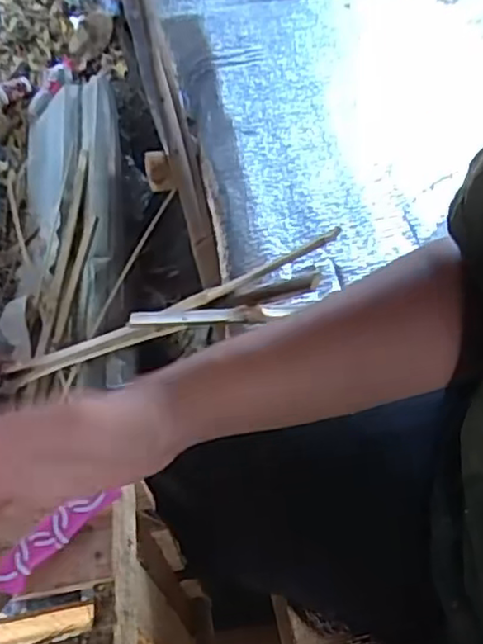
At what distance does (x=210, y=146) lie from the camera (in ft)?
3.178

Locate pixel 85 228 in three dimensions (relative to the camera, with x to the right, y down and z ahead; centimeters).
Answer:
(-32.7, -19.0, 154.0)

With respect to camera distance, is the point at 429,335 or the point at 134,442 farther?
the point at 429,335

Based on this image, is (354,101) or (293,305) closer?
(293,305)

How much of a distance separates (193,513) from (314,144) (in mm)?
574

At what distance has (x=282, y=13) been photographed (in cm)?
118.3

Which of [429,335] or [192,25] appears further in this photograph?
[192,25]

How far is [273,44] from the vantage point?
1.106 m

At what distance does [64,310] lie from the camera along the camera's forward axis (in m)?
1.454

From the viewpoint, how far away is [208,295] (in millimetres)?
812

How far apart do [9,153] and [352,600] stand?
69.36 inches

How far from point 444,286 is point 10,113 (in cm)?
191.9

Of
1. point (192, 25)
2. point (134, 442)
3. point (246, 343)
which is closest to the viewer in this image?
point (134, 442)

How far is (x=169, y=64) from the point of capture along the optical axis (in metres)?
1.148

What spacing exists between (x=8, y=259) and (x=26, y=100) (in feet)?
2.039

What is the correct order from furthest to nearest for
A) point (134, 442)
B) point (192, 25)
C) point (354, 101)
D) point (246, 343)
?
point (192, 25) → point (354, 101) → point (246, 343) → point (134, 442)

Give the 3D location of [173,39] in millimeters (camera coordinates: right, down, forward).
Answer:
(-99, -455, 1195)

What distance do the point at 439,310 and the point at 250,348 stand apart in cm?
12.4

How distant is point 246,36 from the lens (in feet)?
3.722

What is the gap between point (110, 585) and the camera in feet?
1.361

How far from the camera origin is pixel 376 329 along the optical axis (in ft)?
1.338

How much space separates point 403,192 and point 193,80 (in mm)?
425

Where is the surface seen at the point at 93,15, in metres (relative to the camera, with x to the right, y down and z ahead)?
(-0.451, -0.965, 2.393)
